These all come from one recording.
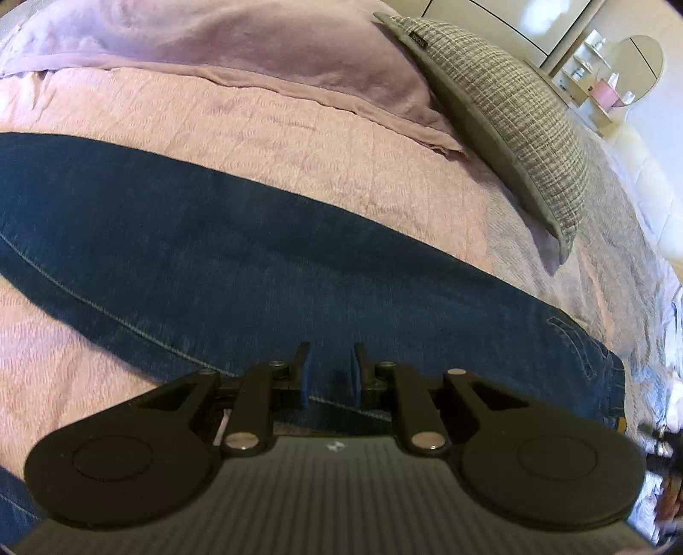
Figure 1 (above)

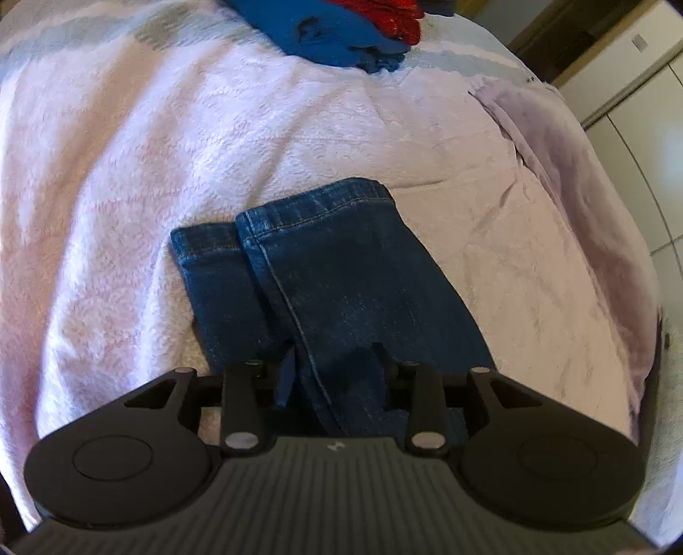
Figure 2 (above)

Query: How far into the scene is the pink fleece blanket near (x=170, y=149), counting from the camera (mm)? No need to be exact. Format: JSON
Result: {"answer_mm": 157}
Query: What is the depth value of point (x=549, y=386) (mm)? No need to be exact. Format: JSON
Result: {"answer_mm": 260}
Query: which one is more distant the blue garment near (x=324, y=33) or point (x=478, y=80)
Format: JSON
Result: {"answer": "point (x=478, y=80)"}
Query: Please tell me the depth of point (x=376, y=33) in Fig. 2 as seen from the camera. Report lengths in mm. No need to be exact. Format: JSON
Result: {"answer_mm": 260}
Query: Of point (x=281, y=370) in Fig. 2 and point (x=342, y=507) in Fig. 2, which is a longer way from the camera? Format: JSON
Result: {"answer": "point (x=281, y=370) in Fig. 2"}
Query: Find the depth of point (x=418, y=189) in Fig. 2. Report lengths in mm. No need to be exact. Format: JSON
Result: {"answer_mm": 270}
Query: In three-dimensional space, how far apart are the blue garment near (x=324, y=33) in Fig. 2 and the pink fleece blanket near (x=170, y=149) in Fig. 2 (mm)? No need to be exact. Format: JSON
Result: {"answer_mm": 202}
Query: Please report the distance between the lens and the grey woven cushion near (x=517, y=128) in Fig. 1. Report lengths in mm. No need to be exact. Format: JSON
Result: {"answer_mm": 301}
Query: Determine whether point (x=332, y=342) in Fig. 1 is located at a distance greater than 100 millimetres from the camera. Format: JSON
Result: {"answer": true}
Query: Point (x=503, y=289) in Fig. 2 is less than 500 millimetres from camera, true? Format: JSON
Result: {"answer": true}
